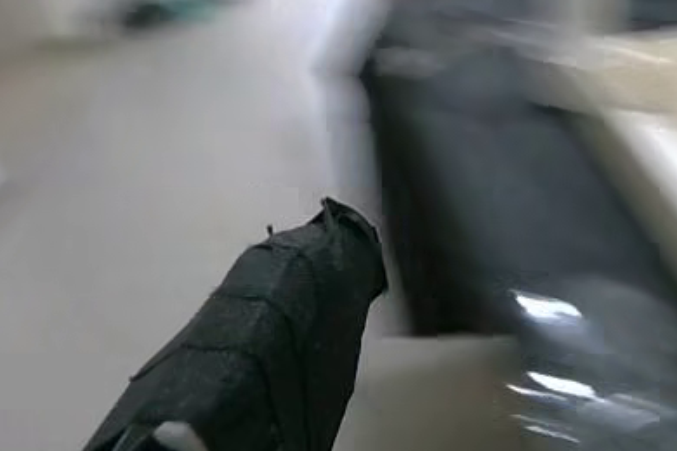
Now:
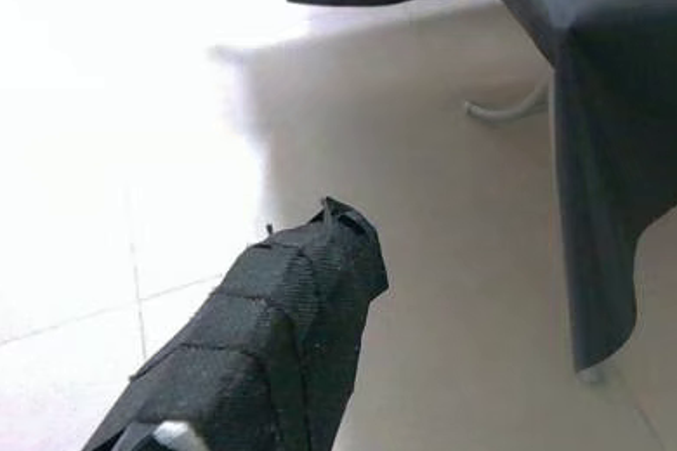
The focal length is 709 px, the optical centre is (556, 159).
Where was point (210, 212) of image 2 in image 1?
out of view
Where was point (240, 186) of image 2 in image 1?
out of view
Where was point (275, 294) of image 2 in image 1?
on the gripper
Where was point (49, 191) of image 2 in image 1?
out of view
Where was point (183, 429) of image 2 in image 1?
on the gripper
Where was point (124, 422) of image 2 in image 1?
on the gripper
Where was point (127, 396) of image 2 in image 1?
on the gripper
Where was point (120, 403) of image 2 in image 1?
on the gripper
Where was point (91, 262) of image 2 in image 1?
out of view
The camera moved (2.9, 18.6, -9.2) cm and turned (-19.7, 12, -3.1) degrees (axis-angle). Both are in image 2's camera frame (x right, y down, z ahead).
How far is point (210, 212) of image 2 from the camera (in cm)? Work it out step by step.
Match in image 1: out of view, so can't triangulate
Depth by eye ~ 104.5 cm
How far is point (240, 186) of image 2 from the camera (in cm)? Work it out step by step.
Match in image 1: out of view, so can't triangulate
Depth by eye ~ 108.5 cm
